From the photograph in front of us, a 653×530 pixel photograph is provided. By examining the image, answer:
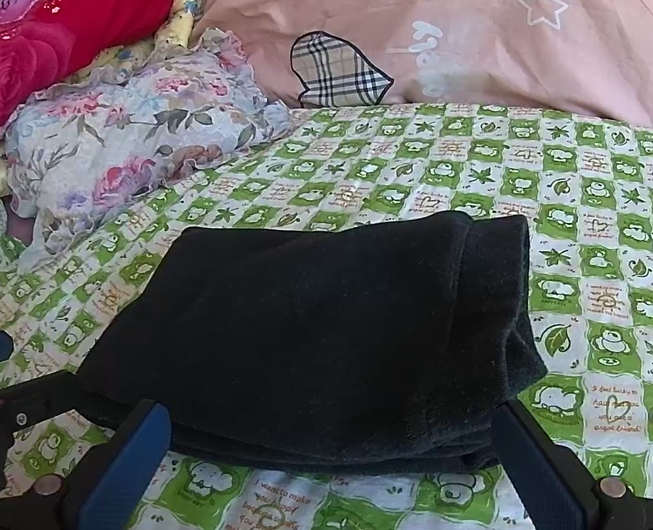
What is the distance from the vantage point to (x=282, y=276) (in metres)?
0.200

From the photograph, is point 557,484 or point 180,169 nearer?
point 557,484

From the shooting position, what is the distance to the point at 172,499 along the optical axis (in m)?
0.165

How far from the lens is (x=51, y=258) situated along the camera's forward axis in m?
0.398

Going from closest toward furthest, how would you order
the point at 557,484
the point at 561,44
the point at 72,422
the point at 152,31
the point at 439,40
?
the point at 557,484
the point at 72,422
the point at 561,44
the point at 439,40
the point at 152,31

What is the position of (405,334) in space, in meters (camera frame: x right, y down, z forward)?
(0.034, 0.030, 0.164)

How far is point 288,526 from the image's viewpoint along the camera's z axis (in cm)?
14.9

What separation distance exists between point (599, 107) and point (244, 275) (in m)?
0.467

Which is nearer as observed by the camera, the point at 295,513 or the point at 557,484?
the point at 557,484

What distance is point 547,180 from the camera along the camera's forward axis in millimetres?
337

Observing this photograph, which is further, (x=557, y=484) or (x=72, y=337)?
(x=72, y=337)

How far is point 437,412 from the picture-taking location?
129 millimetres

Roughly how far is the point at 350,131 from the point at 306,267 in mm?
341

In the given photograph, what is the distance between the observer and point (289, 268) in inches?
7.96

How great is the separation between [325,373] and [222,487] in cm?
8.5

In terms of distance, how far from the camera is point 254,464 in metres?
0.174

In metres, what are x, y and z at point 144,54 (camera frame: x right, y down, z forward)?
(-0.342, -0.402, 0.603)

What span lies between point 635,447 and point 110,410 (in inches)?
11.09

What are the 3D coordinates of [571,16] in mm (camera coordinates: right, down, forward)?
(295, -309, 334)

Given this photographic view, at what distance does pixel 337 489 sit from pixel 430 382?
7.4 cm

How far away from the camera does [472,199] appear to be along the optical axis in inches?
13.50

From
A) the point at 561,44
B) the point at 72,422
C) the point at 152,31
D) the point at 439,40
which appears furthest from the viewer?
the point at 152,31

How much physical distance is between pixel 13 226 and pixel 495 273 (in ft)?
2.013
